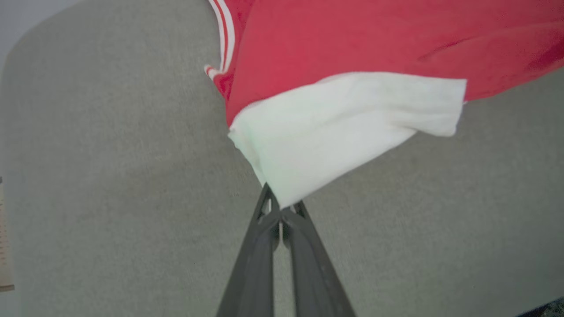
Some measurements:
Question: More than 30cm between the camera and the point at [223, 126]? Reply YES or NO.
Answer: NO

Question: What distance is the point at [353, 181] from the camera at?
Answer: 20.8cm

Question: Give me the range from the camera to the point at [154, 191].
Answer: 20.8cm

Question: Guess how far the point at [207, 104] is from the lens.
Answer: 22.6cm

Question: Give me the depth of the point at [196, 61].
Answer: 23.9cm

